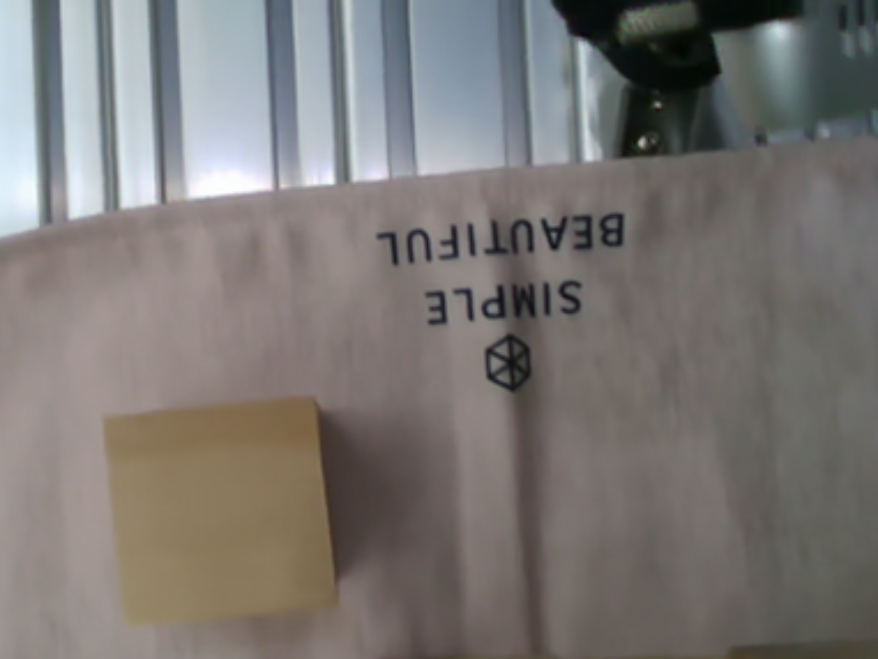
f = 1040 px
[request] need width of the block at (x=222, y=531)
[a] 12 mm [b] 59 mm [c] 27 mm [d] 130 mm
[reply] [b]
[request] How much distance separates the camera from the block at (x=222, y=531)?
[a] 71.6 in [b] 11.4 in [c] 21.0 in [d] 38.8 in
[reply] [b]
